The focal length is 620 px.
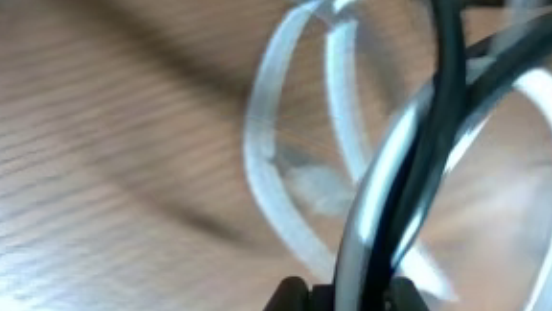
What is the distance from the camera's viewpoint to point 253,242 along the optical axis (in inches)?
8.64

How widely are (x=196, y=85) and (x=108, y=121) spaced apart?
0.03m

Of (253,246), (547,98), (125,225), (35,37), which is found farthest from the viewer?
(547,98)

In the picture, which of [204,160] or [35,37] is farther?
[204,160]

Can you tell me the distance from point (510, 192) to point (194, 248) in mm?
177

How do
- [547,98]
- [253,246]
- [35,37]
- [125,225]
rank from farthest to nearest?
[547,98] > [253,246] > [125,225] > [35,37]

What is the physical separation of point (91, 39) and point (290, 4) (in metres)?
0.07

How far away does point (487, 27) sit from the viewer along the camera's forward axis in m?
0.28

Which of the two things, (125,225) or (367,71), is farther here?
(367,71)

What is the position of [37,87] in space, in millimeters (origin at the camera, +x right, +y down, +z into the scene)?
(-62, -18, 170)

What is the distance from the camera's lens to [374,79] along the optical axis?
240mm

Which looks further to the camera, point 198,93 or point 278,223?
point 278,223

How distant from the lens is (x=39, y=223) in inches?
6.96

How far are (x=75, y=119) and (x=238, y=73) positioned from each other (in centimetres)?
5.3

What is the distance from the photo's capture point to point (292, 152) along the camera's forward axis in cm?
22.2

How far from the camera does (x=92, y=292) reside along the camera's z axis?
0.620 feet

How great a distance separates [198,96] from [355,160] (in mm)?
73

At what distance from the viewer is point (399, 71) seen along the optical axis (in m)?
0.25

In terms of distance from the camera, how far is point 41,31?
168 millimetres

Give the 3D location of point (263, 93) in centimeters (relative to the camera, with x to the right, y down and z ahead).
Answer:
(-0.4, -2.1, 21.1)

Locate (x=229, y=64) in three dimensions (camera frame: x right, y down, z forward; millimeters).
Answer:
(-15, -29, 202)

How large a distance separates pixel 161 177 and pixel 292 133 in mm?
50

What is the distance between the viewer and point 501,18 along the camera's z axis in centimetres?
28.1
